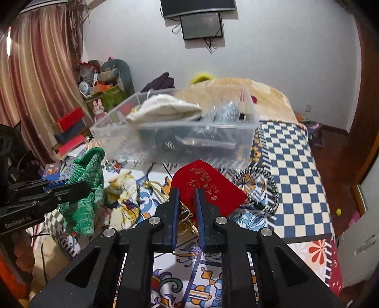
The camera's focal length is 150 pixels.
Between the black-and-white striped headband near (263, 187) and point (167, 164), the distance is 144 millimeters.
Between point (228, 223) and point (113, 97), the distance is 1767 millimeters.
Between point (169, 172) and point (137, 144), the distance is 64 millimeters.
